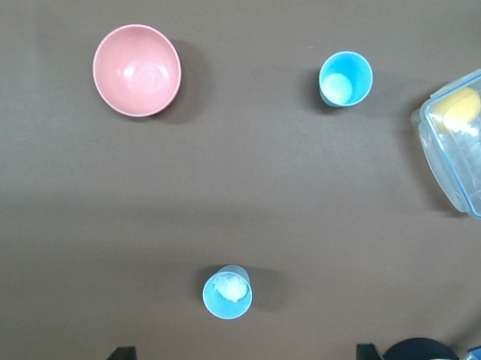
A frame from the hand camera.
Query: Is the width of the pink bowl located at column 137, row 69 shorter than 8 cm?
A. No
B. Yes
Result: A
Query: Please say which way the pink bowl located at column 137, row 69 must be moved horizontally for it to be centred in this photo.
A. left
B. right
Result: B
